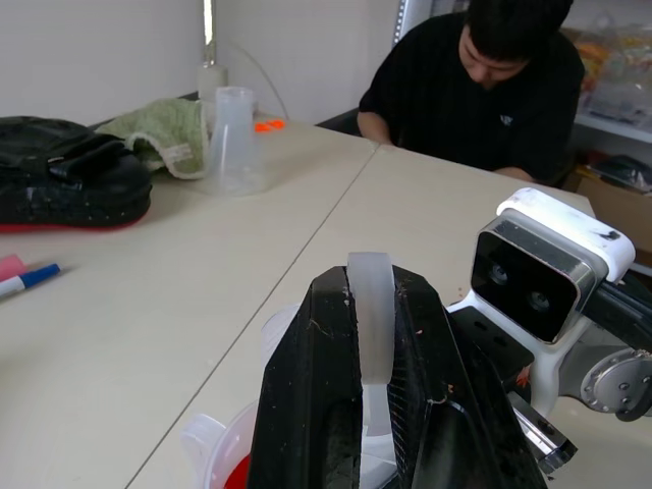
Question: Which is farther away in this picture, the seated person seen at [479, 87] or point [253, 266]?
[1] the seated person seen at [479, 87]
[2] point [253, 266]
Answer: [1] the seated person seen at [479, 87]

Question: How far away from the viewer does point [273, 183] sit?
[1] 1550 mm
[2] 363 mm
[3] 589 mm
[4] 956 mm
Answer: [3] 589 mm

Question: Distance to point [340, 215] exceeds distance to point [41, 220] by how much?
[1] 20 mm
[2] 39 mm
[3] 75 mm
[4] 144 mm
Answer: [4] 144 mm

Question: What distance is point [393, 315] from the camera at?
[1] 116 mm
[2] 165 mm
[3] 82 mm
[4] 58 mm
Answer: [3] 82 mm

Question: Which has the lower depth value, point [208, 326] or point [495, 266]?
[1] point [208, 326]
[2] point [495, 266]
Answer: [2] point [495, 266]

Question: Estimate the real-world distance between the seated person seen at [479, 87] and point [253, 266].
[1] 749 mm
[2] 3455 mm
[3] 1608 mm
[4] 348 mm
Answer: [1] 749 mm

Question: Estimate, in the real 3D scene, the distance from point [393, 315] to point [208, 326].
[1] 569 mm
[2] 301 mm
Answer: [2] 301 mm

